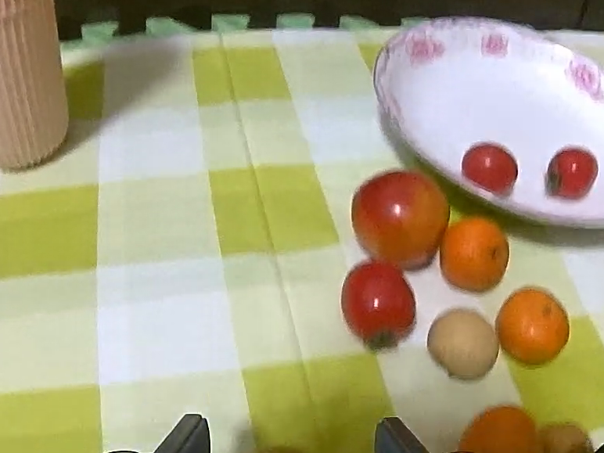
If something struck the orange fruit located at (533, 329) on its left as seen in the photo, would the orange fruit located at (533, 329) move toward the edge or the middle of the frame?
The edge
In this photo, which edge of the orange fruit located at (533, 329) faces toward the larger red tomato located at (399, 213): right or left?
Left
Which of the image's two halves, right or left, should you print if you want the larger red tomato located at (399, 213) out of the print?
Left
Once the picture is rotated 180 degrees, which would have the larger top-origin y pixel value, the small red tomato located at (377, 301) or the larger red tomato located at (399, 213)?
The larger red tomato
